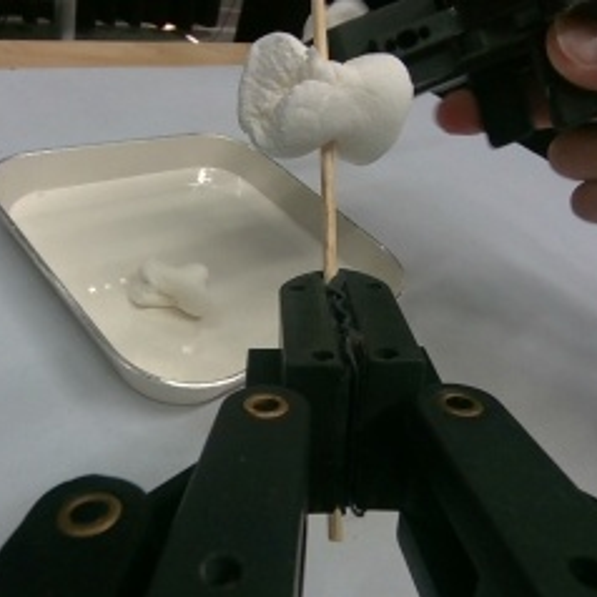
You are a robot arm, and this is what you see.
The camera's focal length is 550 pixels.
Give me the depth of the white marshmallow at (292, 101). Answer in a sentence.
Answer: The white marshmallow at (292, 101) appears at a camera distance of 144mm.
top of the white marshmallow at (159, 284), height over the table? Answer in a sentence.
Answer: The top of the white marshmallow at (159, 284) is 22mm above the table.
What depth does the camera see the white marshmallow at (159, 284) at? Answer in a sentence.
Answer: The range from the camera to the white marshmallow at (159, 284) is 211mm.
